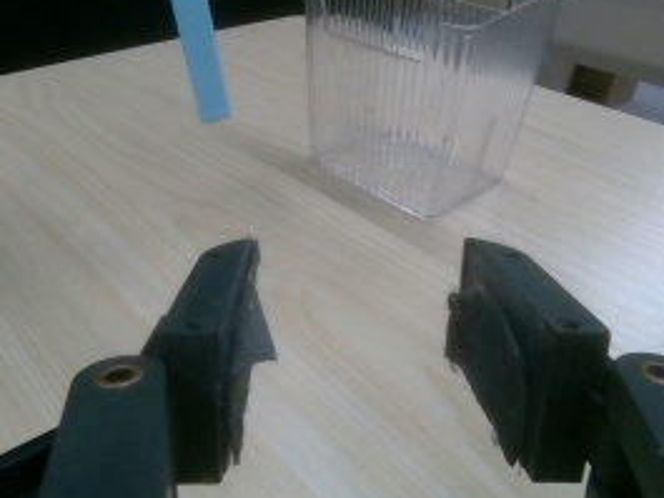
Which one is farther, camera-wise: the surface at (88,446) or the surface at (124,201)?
the surface at (124,201)
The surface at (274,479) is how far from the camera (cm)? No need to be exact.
18 centimeters
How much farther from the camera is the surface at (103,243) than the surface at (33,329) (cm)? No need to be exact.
5 centimeters
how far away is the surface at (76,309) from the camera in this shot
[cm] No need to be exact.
23 centimeters
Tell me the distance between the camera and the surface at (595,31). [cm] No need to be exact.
155 centimeters
